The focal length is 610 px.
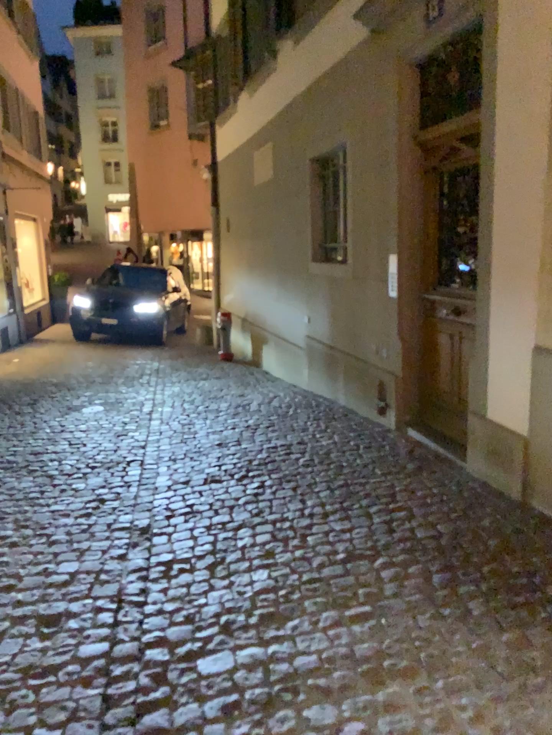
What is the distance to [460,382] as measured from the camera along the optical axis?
154 inches

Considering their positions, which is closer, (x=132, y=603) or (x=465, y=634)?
(x=465, y=634)

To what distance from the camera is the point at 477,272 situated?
10.5ft

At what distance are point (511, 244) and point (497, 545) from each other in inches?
57.0

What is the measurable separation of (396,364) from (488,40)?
2179 millimetres

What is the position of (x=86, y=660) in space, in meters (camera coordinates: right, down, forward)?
(-0.65, 1.04, 2.09)

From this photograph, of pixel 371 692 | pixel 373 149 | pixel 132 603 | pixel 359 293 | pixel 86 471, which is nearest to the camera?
pixel 371 692

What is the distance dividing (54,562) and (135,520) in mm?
534

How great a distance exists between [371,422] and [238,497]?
5.65 ft

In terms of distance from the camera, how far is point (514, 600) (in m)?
2.20

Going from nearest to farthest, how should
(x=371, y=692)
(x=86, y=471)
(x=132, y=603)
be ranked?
(x=371, y=692), (x=132, y=603), (x=86, y=471)

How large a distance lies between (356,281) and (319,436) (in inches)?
52.7

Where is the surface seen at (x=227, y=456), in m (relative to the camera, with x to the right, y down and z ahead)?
(-0.33, 0.68, 4.24)

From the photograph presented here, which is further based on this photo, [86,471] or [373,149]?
[373,149]

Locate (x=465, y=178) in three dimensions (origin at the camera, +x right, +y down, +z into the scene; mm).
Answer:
(1162, -1105, 3686)

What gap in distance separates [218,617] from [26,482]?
84.7 inches

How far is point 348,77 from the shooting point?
462 cm

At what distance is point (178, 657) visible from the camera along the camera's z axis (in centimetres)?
206

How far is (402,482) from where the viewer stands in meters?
3.48

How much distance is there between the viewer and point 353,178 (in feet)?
15.4

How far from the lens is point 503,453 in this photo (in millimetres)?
3148

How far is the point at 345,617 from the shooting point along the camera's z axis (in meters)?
2.20

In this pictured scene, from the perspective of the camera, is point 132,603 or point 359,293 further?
point 359,293
